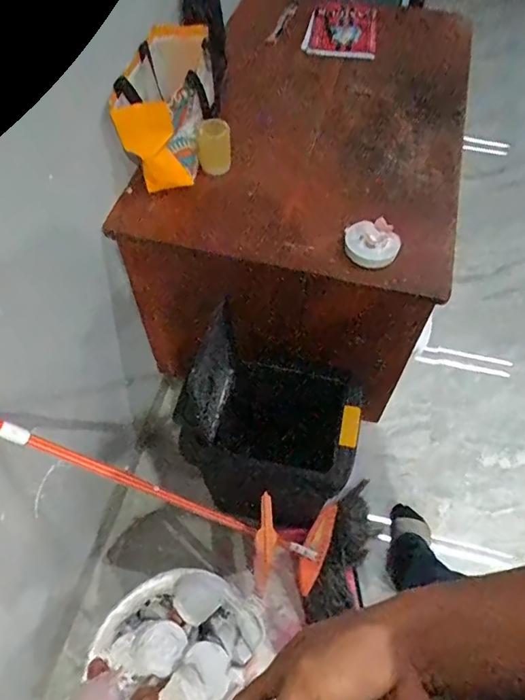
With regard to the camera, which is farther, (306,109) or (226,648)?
(306,109)

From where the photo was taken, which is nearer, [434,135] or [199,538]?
[434,135]

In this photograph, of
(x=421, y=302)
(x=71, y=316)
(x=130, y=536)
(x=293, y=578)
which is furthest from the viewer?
(x=130, y=536)

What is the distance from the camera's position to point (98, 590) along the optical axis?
127.9 centimetres

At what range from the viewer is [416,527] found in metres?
1.348

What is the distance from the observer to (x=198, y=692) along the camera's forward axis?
2.772 feet

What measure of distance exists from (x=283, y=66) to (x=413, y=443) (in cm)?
108.5

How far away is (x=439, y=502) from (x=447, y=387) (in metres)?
0.367

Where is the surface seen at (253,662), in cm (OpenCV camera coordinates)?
(-1.6, 55.5, 90.6)

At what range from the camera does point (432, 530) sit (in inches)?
53.67

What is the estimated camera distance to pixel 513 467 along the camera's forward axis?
4.692ft

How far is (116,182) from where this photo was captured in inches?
39.07

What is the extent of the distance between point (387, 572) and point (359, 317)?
0.692 metres

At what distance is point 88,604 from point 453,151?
1.338 m

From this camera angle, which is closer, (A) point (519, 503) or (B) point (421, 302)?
(B) point (421, 302)

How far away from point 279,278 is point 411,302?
0.253m

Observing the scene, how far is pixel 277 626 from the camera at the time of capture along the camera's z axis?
1.201 meters

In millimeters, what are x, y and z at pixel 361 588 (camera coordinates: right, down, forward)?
(244, 590, 1260)

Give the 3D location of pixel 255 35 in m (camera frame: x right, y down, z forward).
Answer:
(-0.019, -0.842, 1.367)

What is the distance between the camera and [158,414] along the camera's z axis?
147.9 cm

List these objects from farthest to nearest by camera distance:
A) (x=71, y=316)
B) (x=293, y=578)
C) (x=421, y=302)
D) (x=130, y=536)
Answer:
(x=130, y=536) > (x=293, y=578) > (x=71, y=316) > (x=421, y=302)

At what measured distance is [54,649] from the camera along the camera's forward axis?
3.653 ft

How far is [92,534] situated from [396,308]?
2.897ft
